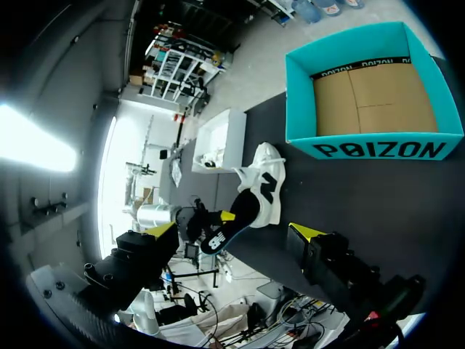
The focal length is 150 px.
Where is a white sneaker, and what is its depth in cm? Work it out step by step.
Location: (265, 174)
Edges: (257, 148), (269, 223)
Apparent size = √((269 - 257)² + (223 - 148)²) = 76 px
Real size ≈ 25.6 cm
Distance from the camera = focal length · real size / apparent size = 150 · 25.6 / 76 = 50.5 cm
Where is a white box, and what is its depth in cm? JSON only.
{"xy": [221, 125], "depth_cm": 89.1}
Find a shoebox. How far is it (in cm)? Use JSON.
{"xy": [352, 108], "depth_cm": 29.8}
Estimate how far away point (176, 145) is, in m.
3.588
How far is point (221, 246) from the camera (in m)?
0.376
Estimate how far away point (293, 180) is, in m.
0.458
